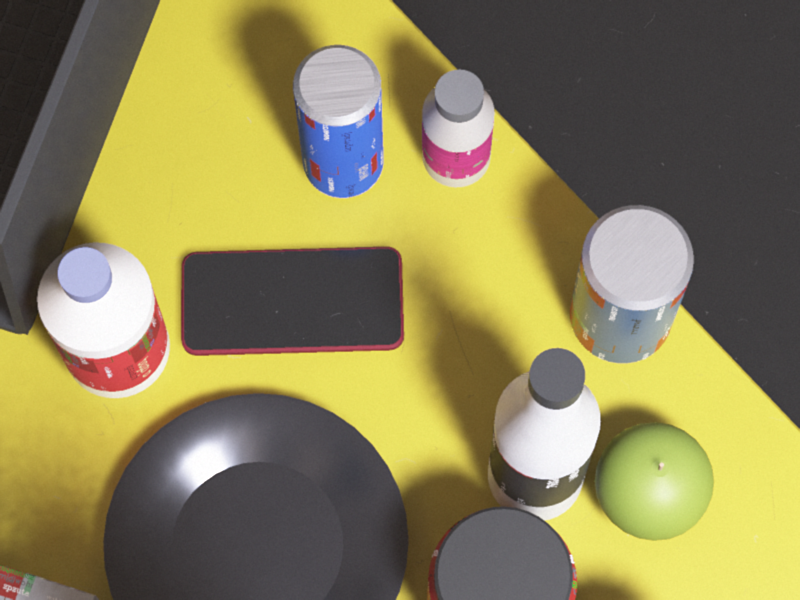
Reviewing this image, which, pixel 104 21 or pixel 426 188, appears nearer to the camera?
pixel 104 21

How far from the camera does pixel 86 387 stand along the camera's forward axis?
1.45m

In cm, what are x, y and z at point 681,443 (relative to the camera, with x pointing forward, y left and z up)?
(137.8, -17.0, -8.7)

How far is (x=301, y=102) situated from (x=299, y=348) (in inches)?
6.73

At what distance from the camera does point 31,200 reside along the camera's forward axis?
1.31 metres

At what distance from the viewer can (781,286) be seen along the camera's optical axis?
234.0cm

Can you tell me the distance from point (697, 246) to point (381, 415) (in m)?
0.97

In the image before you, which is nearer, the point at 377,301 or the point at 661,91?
the point at 377,301

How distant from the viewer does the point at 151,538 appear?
4.642 feet

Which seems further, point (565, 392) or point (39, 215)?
point (39, 215)

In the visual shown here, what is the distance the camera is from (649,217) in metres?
1.36

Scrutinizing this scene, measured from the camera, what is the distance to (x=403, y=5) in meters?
2.44

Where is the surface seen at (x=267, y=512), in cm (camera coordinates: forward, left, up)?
(142.5, 8.3, -13.3)

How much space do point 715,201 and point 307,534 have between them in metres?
1.05

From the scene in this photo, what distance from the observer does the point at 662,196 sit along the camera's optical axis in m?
2.37

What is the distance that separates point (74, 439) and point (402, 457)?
0.682 ft

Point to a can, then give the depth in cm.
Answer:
[339,120], 136.6 cm

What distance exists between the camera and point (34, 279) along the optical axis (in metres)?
1.41
